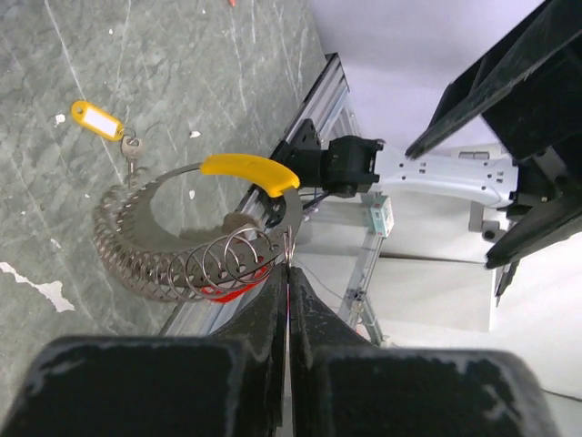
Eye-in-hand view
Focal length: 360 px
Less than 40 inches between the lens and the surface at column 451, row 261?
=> no
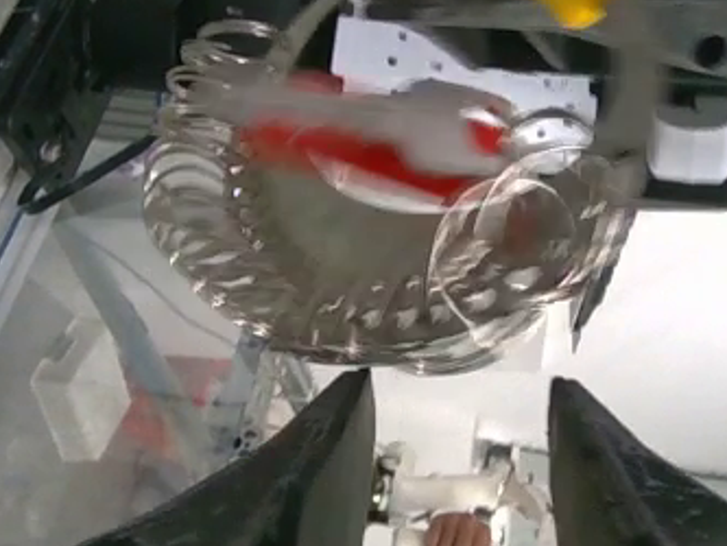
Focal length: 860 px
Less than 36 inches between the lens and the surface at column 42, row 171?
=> yes
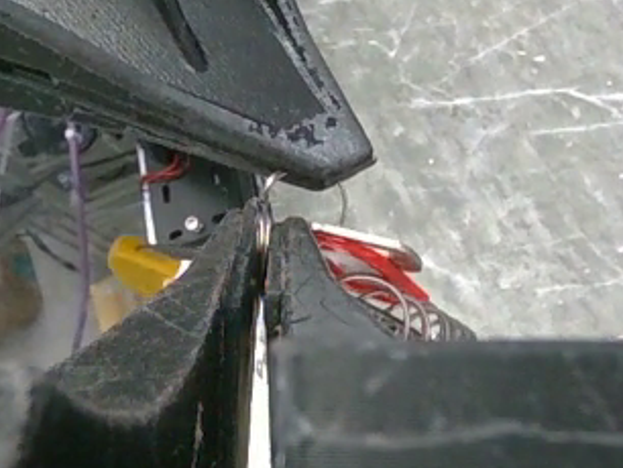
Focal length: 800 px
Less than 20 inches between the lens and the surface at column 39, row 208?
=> no
